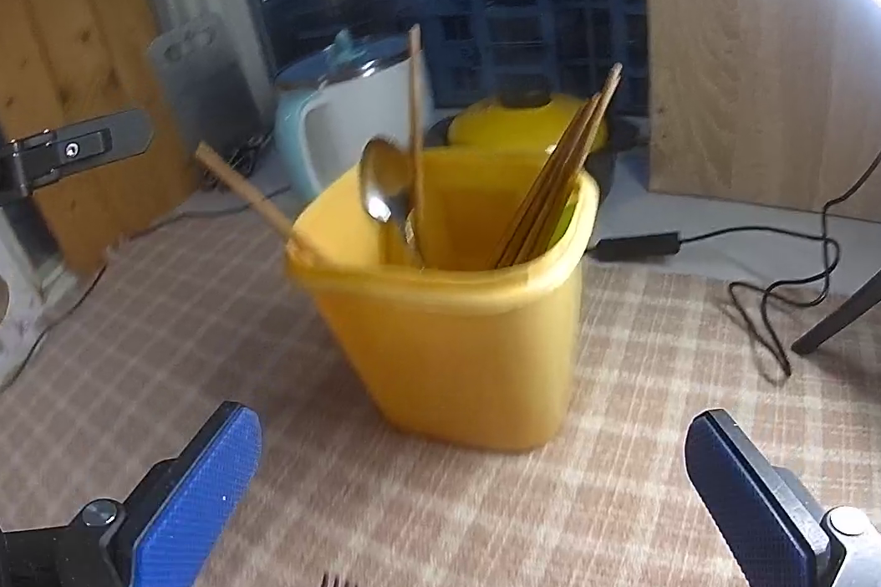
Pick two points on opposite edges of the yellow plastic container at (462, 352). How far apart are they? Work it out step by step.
True size ≈ 16.9 cm
Edges: (413, 432), (454, 148)
Apparent size = √((454 - 413)² + (432 - 148)²) = 287 px
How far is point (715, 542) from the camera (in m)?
0.215
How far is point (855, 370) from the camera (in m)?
0.274
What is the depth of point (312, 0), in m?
0.659
